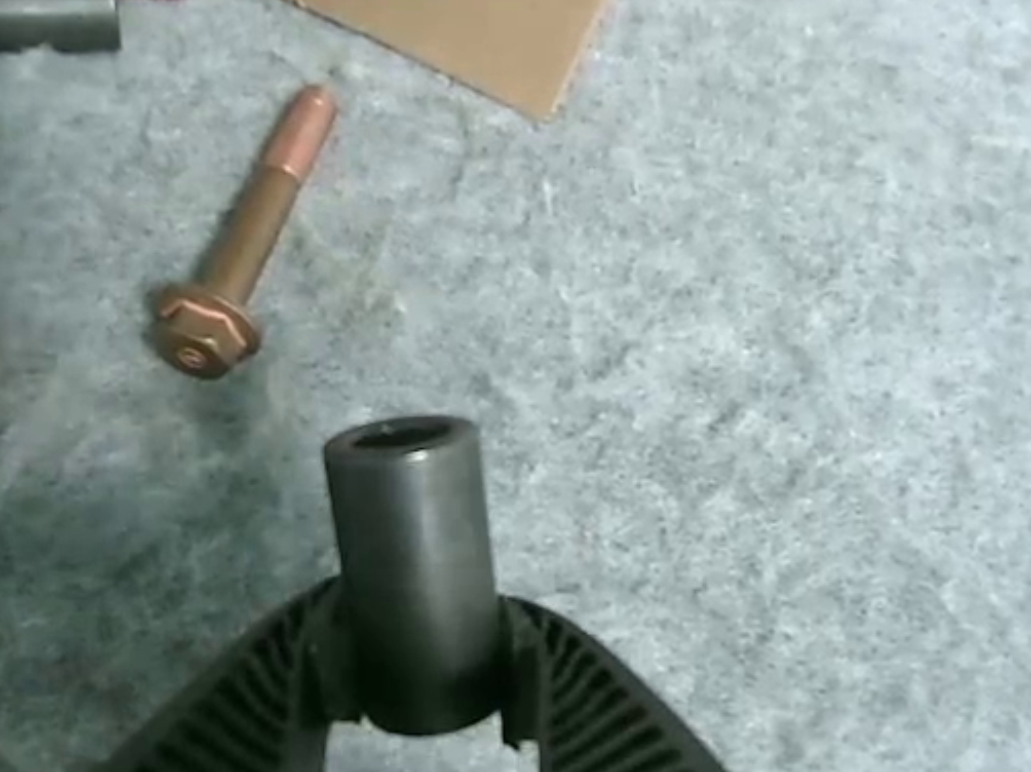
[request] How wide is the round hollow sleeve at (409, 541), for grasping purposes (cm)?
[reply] 1.9
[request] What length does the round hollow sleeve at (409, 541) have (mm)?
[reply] 40
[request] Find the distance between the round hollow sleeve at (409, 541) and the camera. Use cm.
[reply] 11.0
